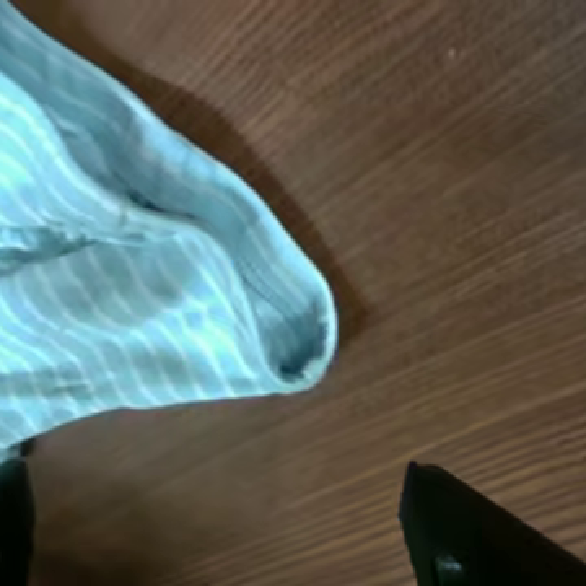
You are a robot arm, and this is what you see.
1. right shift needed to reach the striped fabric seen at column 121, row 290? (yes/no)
no
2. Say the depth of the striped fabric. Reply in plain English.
Its depth is about 18.3 centimeters.
